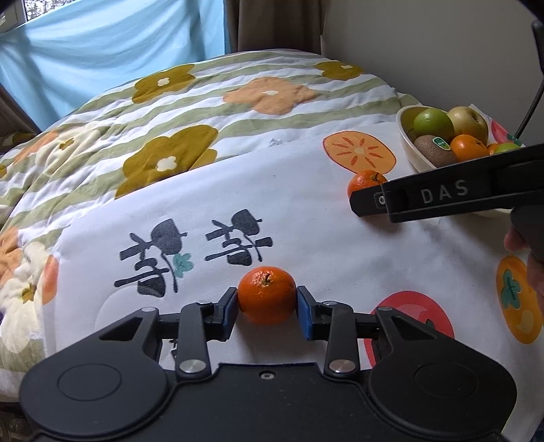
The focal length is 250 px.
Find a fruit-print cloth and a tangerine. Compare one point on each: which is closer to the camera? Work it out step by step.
Fruit-print cloth: pixel (274, 204), depth: about 21.6 cm
Tangerine: pixel (267, 290), depth: about 13.3 cm
Comparison: 13.3 < 21.6
Closer: tangerine
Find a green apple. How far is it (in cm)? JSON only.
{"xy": [431, 121], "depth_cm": 22.7}
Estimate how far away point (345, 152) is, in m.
0.257
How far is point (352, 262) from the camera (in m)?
0.183
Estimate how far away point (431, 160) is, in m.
0.204
